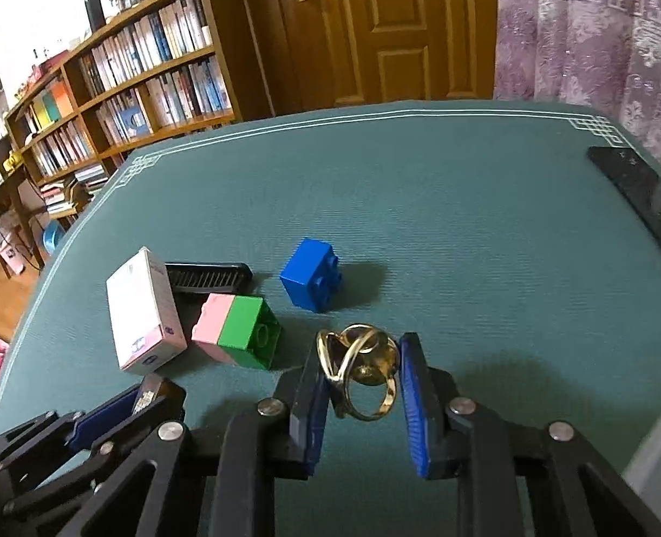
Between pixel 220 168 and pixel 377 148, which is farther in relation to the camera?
pixel 220 168

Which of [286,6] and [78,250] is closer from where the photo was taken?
[78,250]

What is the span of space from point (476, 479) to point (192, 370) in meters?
0.19

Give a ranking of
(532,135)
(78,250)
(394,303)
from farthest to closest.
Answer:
(78,250), (532,135), (394,303)

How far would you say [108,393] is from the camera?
0.19 metres

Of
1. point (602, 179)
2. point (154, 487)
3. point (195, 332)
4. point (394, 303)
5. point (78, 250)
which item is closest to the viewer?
point (154, 487)

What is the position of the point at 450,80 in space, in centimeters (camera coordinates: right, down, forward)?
(40.6, -66.1, 98.4)

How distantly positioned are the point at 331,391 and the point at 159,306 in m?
0.14

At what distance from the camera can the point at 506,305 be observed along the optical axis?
0.18 meters

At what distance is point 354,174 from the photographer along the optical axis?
30.2cm

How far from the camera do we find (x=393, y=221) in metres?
0.25

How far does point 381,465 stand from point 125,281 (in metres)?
0.20

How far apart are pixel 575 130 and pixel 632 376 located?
31.4cm

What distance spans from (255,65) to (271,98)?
155 millimetres

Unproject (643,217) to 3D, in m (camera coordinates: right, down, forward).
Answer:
(0.263, -0.042, 0.187)

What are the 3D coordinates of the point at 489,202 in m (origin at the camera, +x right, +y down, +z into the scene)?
(0.126, -0.053, 0.241)

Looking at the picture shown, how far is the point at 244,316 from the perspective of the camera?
17.8 cm

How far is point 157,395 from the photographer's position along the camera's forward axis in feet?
0.47

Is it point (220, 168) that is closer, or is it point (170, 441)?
point (170, 441)

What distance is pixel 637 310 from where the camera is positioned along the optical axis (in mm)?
147

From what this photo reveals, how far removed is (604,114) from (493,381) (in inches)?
17.44

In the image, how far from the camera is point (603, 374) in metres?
0.13

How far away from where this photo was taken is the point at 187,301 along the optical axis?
0.23m
